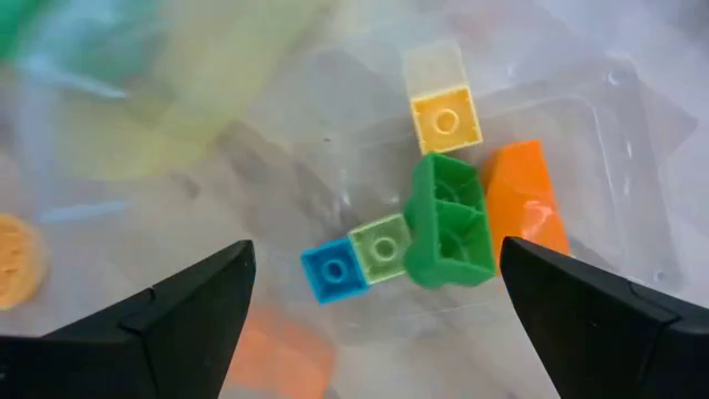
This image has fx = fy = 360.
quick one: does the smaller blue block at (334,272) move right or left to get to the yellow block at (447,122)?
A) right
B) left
A)
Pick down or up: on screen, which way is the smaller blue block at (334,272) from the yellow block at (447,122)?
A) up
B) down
B)
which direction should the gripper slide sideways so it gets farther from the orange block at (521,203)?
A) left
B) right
A)
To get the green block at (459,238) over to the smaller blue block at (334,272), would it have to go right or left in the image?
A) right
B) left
B)
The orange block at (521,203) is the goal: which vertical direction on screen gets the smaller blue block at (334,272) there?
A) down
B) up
B)
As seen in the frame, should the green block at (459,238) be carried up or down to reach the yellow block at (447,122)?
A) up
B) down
A)
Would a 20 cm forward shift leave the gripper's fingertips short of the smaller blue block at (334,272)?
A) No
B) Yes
A)
